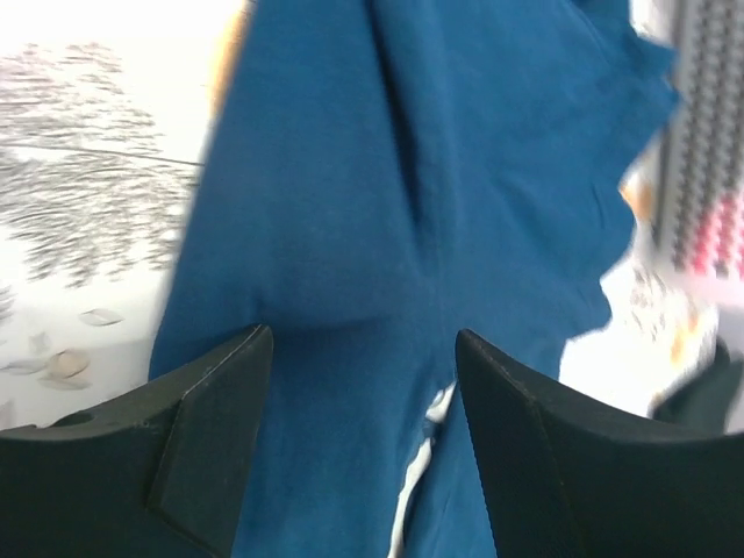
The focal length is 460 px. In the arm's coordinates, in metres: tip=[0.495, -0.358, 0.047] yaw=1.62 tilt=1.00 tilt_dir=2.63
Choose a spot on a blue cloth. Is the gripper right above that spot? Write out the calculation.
Blue cloth: at (337, 176)
Going straight down, the gripper lands at: (322, 328)
Offset right in the image ≈ 0.004 m
Offset up in the image ≈ 0.054 m
Image right, in the arm's axes = (cos(yaw), sin(yaw)) = (cos(1.62), sin(1.62)) = (-0.049, 0.999)
Image up, in the arm's axes = (-sin(yaw), cos(yaw)) = (-0.999, -0.049)
Move = offset right · image right + offset up · image up = 0.004 · (-0.049, 0.999) + 0.054 · (-0.999, -0.049) = (-0.054, 0.001) m
Goal = tip + move = (0.495, -0.358) + (-0.054, 0.001) = (0.441, -0.357) m
Length of the move = √((-0.054)² + 0.001²) = 0.054 m
Lined up (within 0.02 m)? 0.054 ≥ 0.02, so no
